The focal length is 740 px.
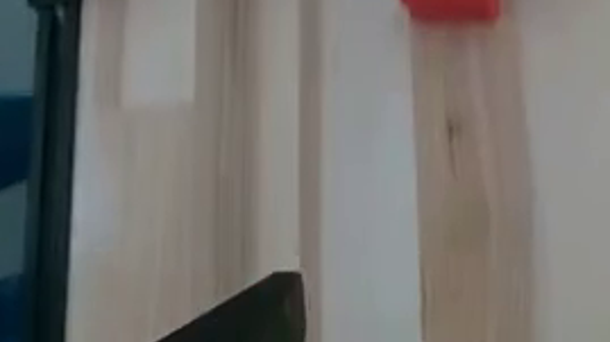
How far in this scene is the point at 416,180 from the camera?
251 mm

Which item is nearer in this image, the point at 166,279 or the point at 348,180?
the point at 348,180

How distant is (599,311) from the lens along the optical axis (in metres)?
0.217

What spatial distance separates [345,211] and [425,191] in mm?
30

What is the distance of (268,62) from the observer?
0.284 m

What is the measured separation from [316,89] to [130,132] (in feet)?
0.261

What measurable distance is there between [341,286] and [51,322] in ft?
0.394

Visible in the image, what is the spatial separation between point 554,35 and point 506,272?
8.2 centimetres

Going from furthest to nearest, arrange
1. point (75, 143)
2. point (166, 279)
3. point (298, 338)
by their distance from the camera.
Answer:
point (75, 143)
point (166, 279)
point (298, 338)

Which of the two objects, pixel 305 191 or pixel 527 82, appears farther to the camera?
pixel 305 191

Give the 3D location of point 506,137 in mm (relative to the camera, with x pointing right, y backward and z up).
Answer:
(68, -240, 11)

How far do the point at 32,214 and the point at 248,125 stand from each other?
0.097 m

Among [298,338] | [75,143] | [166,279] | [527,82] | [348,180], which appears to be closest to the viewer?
[298,338]

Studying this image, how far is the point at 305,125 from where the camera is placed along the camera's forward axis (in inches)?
10.73

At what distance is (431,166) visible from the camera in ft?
0.818

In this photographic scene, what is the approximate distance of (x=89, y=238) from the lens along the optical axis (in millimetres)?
302

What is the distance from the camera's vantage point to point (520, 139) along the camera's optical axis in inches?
9.38

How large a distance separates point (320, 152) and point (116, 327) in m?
0.102

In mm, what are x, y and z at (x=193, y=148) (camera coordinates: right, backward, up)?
(-41, -290, 8)

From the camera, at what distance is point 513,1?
0.248 metres

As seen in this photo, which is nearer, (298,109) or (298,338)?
(298,338)

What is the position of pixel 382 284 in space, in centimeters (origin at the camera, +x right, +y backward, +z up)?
(2.7, -24.9, -3.9)

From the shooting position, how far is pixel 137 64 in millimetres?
309
